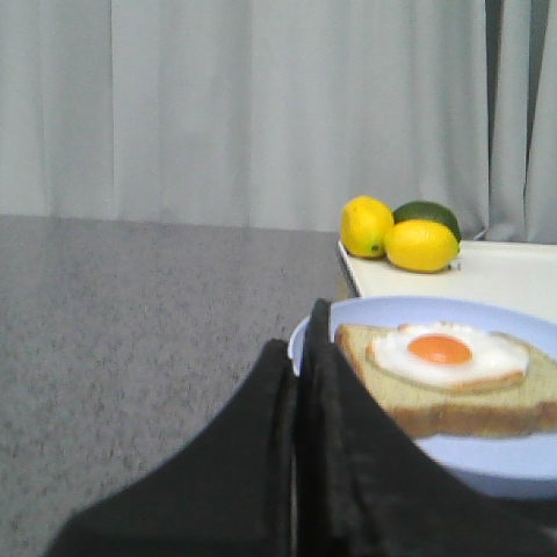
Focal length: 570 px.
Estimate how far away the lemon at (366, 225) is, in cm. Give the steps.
Physical size ≈ 7.4 cm
Endpoints: (363, 257), (370, 197)
Apparent size = √((370 − 363)² + (257 − 197)²) = 60 px
Depth = focal length × physical size ÷ apparent size = 570 × 7.4 ÷ 60 = 70.3 cm
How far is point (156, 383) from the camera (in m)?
0.372
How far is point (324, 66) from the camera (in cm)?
74.4
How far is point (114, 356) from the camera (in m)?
0.405
